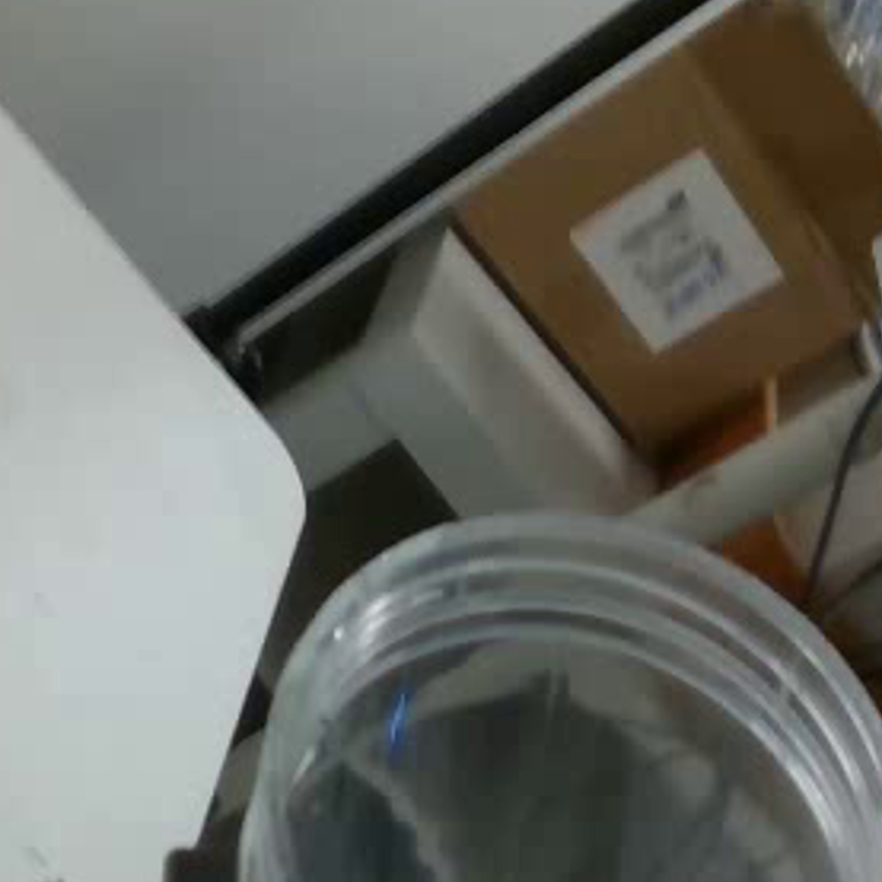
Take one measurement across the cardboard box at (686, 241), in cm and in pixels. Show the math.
Real span ~ 23.5 cm
Endpoints: (549, 335), (871, 117)
Span in the image = sqrt((871 - 549)**2 + (335 - 117)**2) = 389 px
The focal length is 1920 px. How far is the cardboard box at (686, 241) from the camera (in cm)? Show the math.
Distance from the camera = focal length * real span / span in the image = 1920 * 23.5 / 389 = 116.0 cm
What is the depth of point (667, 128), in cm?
116.7
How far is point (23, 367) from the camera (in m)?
0.651
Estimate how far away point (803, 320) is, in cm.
123.6
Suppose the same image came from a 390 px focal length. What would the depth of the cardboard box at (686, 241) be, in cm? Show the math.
Distance from the camera = focal length * real span / span in the image = 390 * 23.5 / 389 = 23.6 cm
